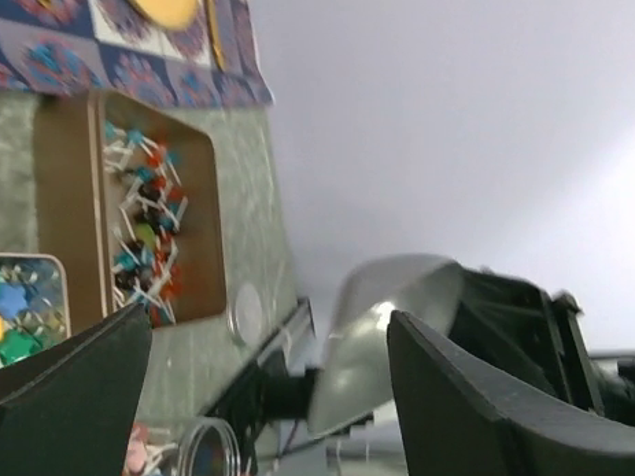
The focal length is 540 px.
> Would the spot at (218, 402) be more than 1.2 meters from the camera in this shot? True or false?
False
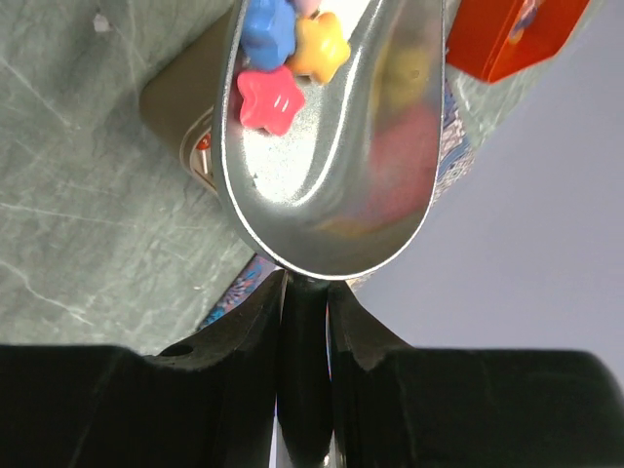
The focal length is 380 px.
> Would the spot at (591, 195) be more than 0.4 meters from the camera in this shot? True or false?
True
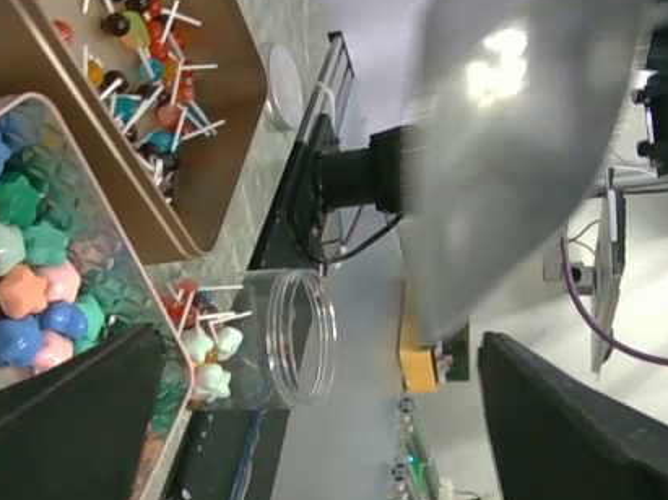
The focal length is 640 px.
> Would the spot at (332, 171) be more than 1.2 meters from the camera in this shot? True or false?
False
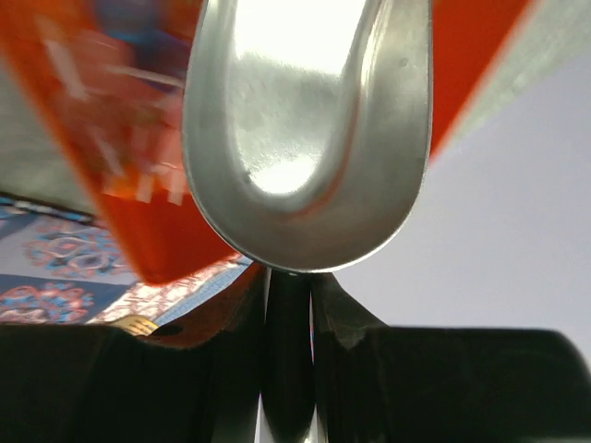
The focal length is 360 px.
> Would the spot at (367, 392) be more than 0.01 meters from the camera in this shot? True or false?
True
